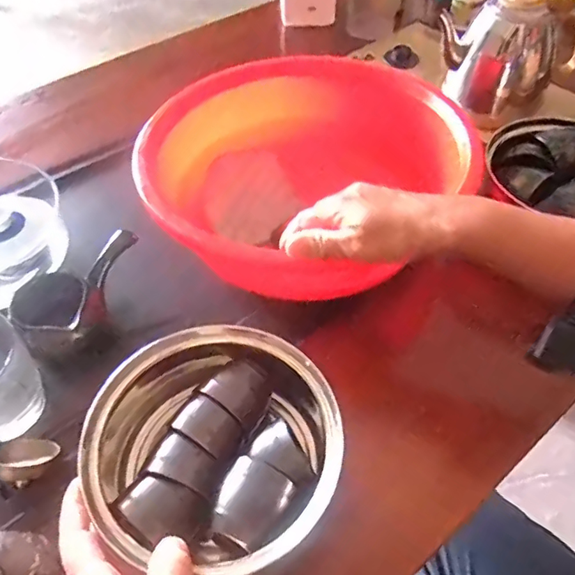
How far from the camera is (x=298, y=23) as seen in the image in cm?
86.8

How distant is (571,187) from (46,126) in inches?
25.16

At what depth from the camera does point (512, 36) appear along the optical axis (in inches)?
25.32

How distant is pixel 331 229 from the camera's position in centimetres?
38.4

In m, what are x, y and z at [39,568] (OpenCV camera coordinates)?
(-0.149, 0.169, 0.304)

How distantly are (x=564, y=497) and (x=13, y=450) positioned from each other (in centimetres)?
109.5

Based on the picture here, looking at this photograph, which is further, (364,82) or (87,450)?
(364,82)

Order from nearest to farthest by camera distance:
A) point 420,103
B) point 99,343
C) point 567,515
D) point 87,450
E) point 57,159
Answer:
1. point 87,450
2. point 99,343
3. point 420,103
4. point 57,159
5. point 567,515

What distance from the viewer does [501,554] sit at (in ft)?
1.778

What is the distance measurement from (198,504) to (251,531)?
38mm

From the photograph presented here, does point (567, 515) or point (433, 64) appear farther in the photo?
point (567, 515)

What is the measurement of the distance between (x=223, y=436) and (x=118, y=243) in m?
0.262

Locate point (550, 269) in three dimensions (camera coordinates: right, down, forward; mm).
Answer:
(176, -12, 339)

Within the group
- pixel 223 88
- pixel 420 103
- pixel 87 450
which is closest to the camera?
pixel 87 450

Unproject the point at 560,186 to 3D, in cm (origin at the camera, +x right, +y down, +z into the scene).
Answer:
(26.0, -9.6, 48.2)

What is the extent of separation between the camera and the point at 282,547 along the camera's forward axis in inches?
11.35

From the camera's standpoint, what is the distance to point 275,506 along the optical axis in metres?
0.309

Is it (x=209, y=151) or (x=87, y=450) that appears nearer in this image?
(x=87, y=450)

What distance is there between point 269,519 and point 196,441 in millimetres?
68

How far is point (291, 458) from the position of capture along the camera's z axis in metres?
0.327

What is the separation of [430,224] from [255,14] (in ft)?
2.196

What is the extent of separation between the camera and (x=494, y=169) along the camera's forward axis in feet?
1.644

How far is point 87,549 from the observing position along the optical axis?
0.905ft
